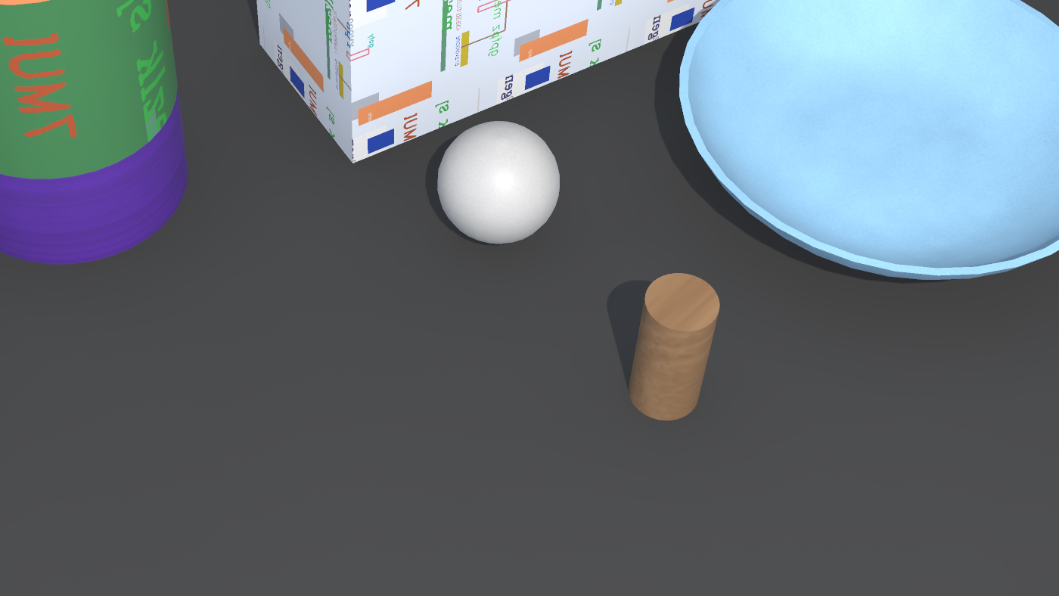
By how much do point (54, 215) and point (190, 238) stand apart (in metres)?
0.05

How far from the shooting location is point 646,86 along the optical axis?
2.077 feet

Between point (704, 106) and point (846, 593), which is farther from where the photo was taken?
point (704, 106)

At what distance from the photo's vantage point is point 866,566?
1.678 feet

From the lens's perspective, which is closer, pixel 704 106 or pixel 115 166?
pixel 115 166

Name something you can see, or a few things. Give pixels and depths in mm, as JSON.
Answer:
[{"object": "ball", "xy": [498, 182], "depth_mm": 551}]

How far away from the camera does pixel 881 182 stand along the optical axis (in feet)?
1.98

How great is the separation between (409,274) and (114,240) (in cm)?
9.5

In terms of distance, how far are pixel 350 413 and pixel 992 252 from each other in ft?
0.71

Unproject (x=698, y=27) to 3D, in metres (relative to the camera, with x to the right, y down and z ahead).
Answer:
(0.058, -0.094, 0.609)

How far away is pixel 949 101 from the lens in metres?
0.63

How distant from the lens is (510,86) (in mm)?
619

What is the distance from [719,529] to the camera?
1.695 feet

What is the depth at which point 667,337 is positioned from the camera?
20.06 inches

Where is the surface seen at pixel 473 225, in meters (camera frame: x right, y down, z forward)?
(-0.018, -0.023, 0.560)

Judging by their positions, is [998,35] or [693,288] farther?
[998,35]

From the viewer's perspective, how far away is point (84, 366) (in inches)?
21.22

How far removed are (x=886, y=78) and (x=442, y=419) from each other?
22.0 cm
